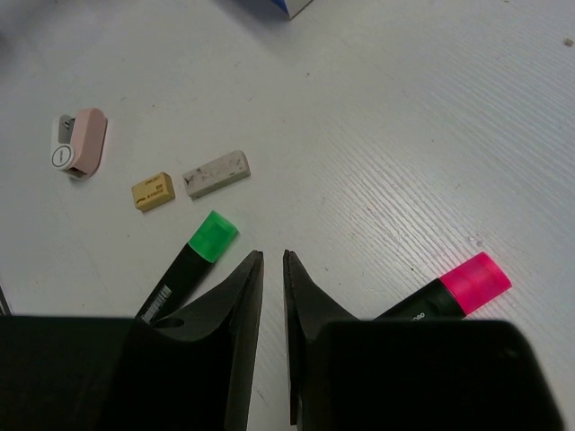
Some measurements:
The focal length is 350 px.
> Determine whether the spot at pixel column 473, row 301 or the spot at pixel column 31, row 256 is closer to the camera.
The spot at pixel column 473, row 301.
> Judging by depth only, is the spot at pixel column 278, row 296 nearer to the viewer than the spot at pixel column 71, row 239? Reply YES or NO.
YES.
> farther from camera: the spot at pixel column 208, row 163 or the spot at pixel column 221, row 317?
The spot at pixel column 208, row 163.
> Give the depth of the spot at pixel column 561, row 357 relative to the camera.
7.8 inches.
